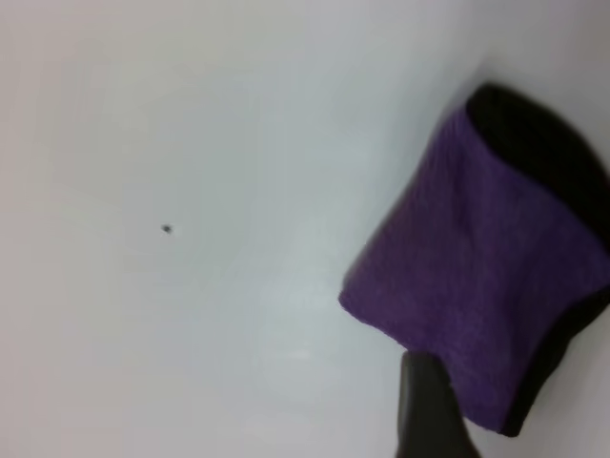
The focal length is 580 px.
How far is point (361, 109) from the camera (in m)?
0.245
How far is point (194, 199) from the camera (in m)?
0.274
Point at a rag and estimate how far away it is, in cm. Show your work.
Position in the image: (486, 286)
Edge pixels: (405, 192), (590, 322)
Size in the image = sqrt((590 - 405)**2 + (322 - 192)**2) = 226 px
Physical size ~ 10.2 cm
Distance from the camera = focal length * physical size / size in the image = 580 * 10.2 / 226 = 26.2 cm
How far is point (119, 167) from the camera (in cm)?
27.2
